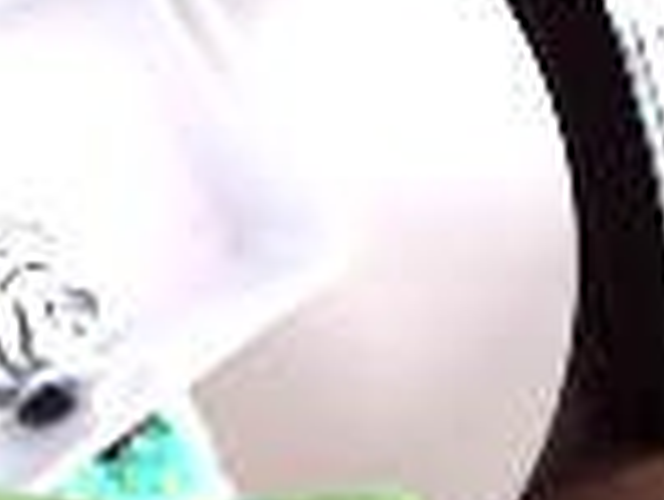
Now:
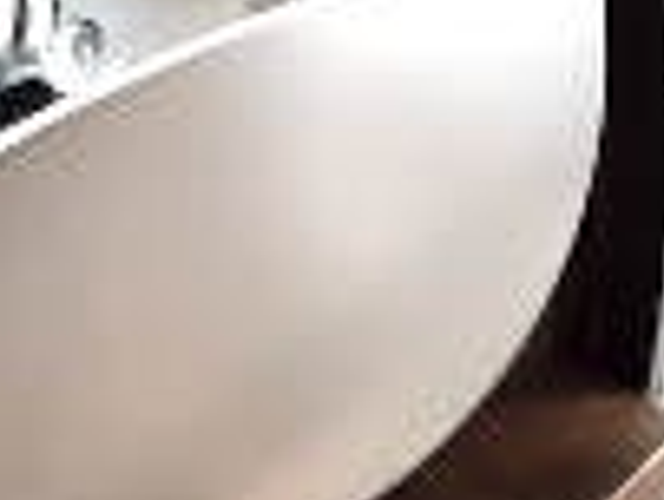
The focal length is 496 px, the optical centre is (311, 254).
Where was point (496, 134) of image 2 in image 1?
[471, 290]
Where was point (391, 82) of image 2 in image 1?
[362, 276]
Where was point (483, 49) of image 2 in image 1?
[445, 216]
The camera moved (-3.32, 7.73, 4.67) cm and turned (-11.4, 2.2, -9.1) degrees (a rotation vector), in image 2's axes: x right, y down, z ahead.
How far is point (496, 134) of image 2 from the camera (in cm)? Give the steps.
Match in image 1: (471, 290)
Lens distortion: too large to triangulate
Depth by eye ≈ 45.3 cm
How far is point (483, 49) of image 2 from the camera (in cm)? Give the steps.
Match in image 1: (445, 216)
Lens distortion: too large to triangulate
Depth by eye ≈ 42.2 cm
